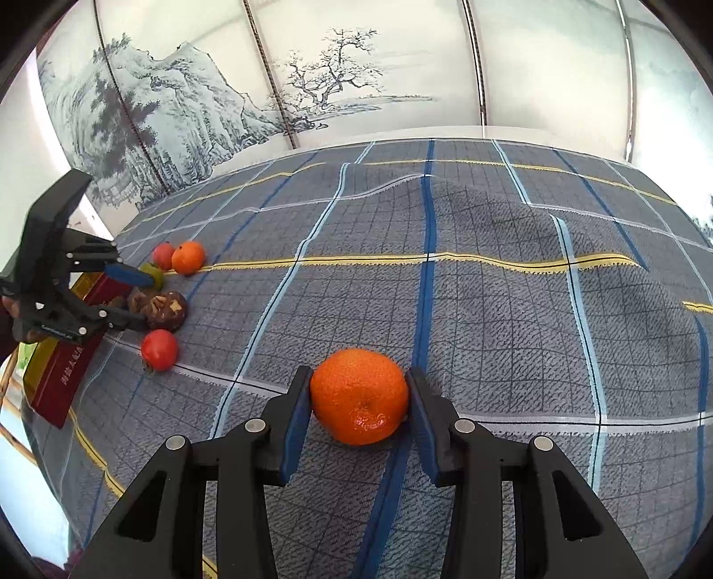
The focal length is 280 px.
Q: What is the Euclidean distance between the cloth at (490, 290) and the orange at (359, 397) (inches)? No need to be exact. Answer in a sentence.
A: The Euclidean distance from the cloth at (490, 290) to the orange at (359, 397) measures 4 inches.
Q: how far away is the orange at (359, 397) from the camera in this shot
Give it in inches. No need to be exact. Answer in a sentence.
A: In camera coordinates, the orange at (359, 397) has a depth of 4 inches.
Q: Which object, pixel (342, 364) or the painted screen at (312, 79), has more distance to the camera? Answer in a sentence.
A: Looking at pixel (342, 364) and the painted screen at (312, 79), the one further back is the painted screen at (312, 79).
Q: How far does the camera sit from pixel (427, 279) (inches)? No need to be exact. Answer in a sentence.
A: From the viewpoint of this photo, pixel (427, 279) is 7 inches away.
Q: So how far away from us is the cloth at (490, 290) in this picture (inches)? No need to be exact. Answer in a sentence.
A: The camera is separated from the cloth at (490, 290) by 6 inches.
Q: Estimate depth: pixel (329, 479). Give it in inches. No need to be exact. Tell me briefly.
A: Pixel (329, 479) appears at a camera distance of 4 inches.
